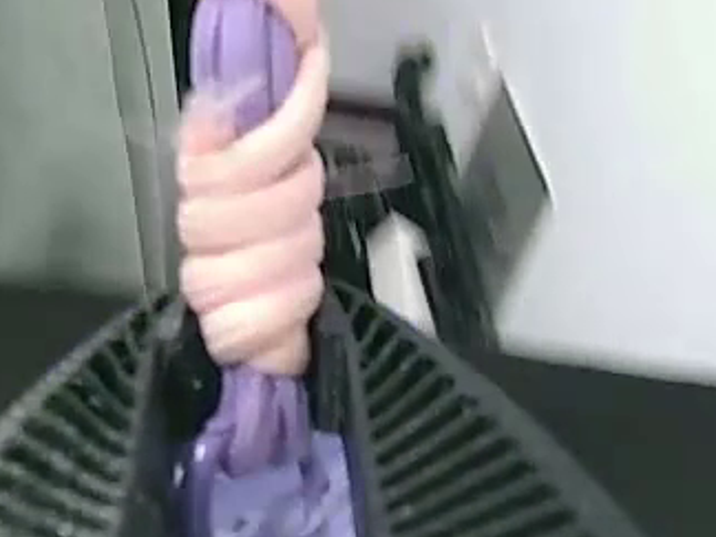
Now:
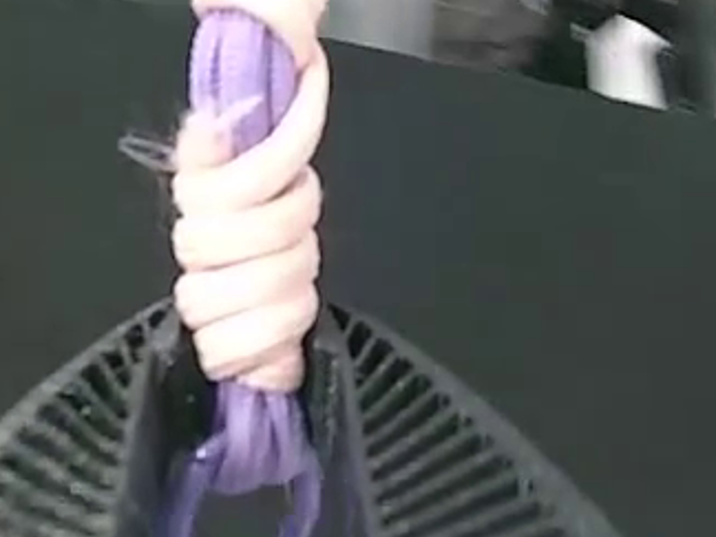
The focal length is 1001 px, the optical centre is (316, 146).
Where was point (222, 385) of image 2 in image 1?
moved
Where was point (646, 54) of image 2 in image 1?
[412, 260]
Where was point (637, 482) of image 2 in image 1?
out of view
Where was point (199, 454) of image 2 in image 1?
moved
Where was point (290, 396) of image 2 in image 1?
moved
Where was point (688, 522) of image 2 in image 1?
out of view
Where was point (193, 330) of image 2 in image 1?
moved
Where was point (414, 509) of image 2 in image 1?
on the gripper
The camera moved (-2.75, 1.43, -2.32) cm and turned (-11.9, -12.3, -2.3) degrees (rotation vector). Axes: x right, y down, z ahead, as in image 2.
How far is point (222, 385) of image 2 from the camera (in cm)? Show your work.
Match in image 1: it moved, so can't triangulate
Estimated depth ≈ 12.3 cm
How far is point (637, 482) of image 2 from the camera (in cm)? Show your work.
Match in image 1: out of view, so can't triangulate
Estimated depth ≈ 35.2 cm
